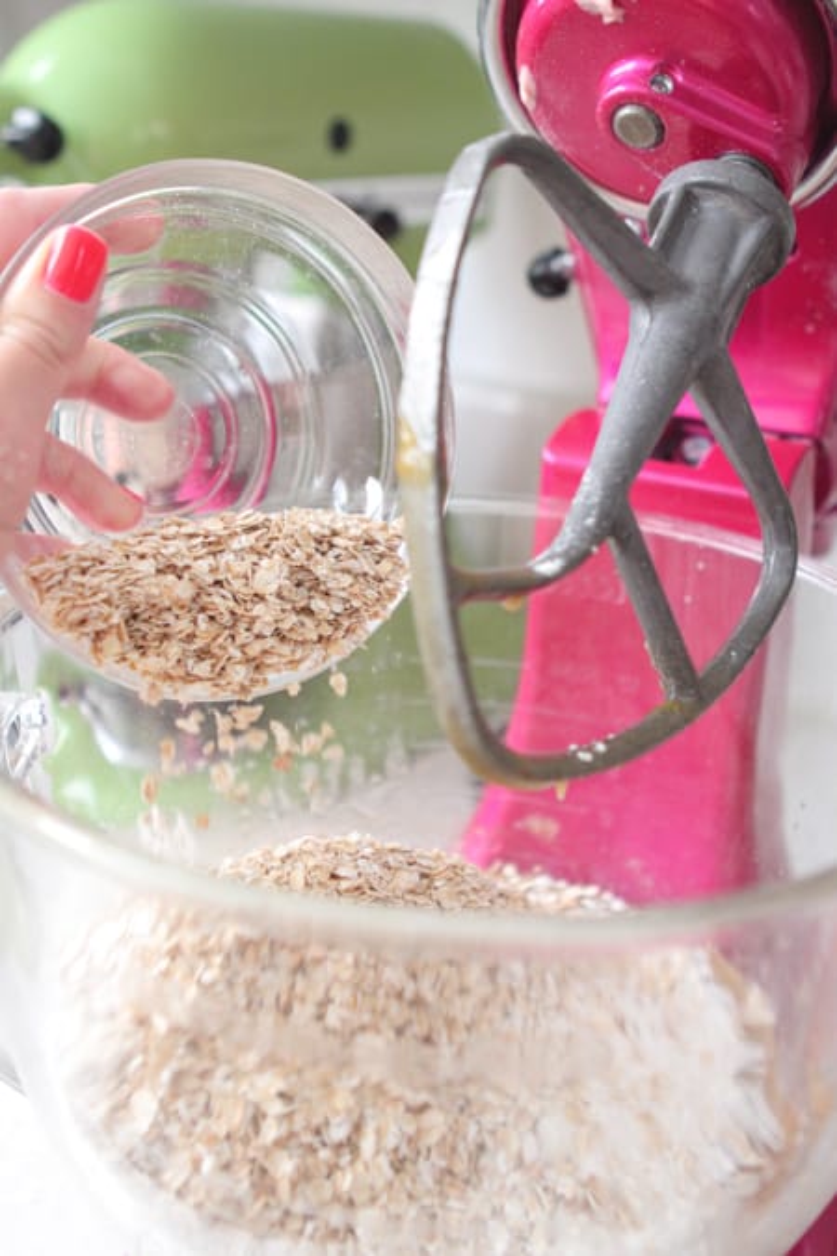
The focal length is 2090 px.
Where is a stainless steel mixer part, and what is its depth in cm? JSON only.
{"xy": [650, 386], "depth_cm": 52.3}
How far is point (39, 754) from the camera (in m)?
0.65
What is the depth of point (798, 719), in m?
0.68
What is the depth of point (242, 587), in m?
0.64
